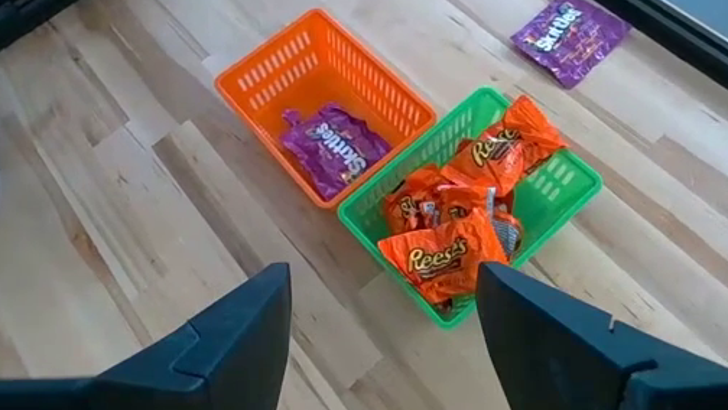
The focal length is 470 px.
The green bucket near (x=553, y=198) has a depth from the camera of 36.9 cm.
From where the picture was taken, the purple packet near (x=337, y=145) is about 39.0 cm away.
The estimated depth of the spot at (x=379, y=104) from the camera is 40.5 cm.
